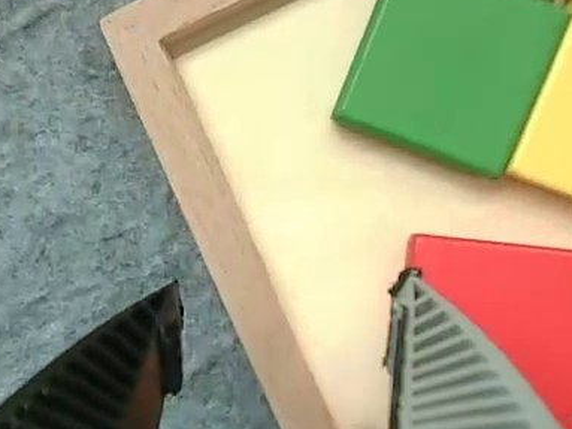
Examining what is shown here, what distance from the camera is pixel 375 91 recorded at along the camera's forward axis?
0.14 meters

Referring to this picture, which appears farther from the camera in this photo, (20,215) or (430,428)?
(20,215)

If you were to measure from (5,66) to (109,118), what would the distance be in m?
0.03

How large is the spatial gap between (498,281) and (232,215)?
0.06m

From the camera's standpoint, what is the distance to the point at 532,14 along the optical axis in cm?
13.5

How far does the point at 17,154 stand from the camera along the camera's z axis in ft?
0.49

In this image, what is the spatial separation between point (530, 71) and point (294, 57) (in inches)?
1.82

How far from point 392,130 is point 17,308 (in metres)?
0.09

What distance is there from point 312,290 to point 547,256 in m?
0.05

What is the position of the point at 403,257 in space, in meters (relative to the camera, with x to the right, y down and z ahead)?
(0.025, 0.009, 0.147)

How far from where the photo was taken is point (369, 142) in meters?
0.15

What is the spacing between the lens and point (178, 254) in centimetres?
15.0

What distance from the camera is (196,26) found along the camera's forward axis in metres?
0.14

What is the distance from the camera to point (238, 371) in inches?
5.99

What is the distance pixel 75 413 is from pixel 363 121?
0.08 meters

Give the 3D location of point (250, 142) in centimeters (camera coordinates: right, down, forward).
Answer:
(-0.8, -1.6, 14.6)

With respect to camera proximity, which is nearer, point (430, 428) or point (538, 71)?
point (430, 428)

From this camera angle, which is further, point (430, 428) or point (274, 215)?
point (274, 215)

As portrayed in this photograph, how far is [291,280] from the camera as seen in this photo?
0.15 metres

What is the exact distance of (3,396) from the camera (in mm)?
152

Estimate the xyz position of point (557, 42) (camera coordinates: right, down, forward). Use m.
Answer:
(0.052, -0.033, 0.136)
